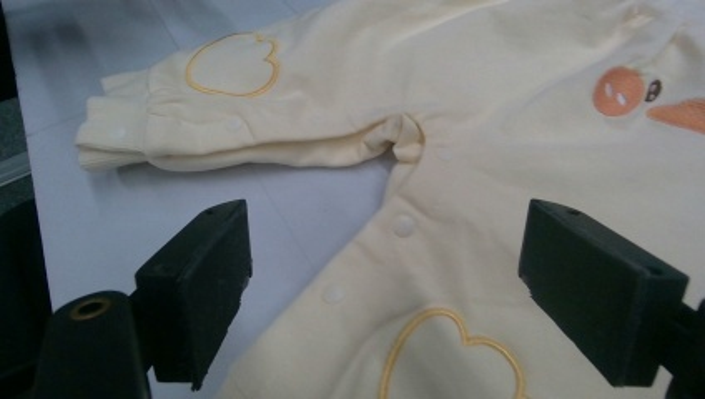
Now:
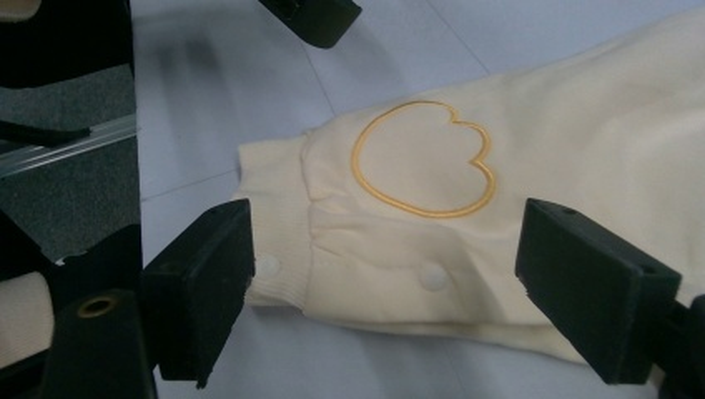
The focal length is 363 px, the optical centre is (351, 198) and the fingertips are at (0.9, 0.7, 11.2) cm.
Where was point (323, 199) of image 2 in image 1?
[158, 90]
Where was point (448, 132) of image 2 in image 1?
[251, 46]
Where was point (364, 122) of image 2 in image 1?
[195, 50]
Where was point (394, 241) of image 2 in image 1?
[207, 107]
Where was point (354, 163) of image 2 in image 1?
[187, 75]
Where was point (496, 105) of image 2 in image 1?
[289, 28]
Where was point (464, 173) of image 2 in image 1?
[260, 67]
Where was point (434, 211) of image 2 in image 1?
[241, 93]
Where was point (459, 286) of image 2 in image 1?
[251, 126]
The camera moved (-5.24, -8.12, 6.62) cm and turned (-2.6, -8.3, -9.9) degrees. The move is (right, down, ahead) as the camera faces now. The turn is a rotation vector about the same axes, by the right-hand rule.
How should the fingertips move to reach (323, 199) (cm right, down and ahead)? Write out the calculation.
Same point in image 1: (158, 90)
Lens distortion: small
Corrected for the turn = (158, 90) rotated by (2.6, 8.3, 9.9) degrees = (240, 53)
Shift in y = 53 - 199 = -146 px
Pixels from centre = 53 - 198 = -145 px
Depth = (focal length * move down - pixels from centre * move ahead) / shift = (363 * (-8.12) - (-145) * 6.62) / (-146) = (-2947.56 - (-959.9)) / (-146) = -1987.66 / (-146) = 13.6 cm
Right of the camera = (x - centre x) * depth / focal length = (323 - 351) * 13.6 / 363 = -1.0 cm
Down from the camera = (y - centre y) * depth / focal length = (199 - 198) * 13.6 / 363 = 0.0 cm
Offset = (right, down, depth) - fingertips = (-1.0, 0.0, 13.6) - (0.9, 0.7, 11.2) = (-1.9, -0.7, 2.4) cm
Between the fingers? no
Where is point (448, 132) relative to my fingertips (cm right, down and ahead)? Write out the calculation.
Same point in image 1: (251, 46)
Lens distortion: small
Corrected for the turn = (251, 46) rotated by (2.6, 8.3, 9.9) degrees = (333, 20)
Shift in x = 333 - 448 = -115 px
Pixels from centre = 333 - 351 = -18 px
Depth = (focal length * move right - pixels from centre * move ahead) / shift = (363 * (-5.24) - (-18) * 6.62) / (-115) = (-1902.12 - (-119.16)) / (-115) = -1782.96 / (-115) = 15.5 cm
Right of the camera = (x - centre x) * depth / focal length = (448 - 351) * 15.5 / 363 = 4.1 cm
Down from the camera = (y - centre y) * depth / focal length = (132 - 198) * 15.5 / 363 = -2.8 cm
Offset = (right, down, depth) - fingertips = (4.1, -2.8, 15.5) - (0.9, 0.7, 11.2) = (3.2, -3.5, 4.3) cm
Between the fingers? no
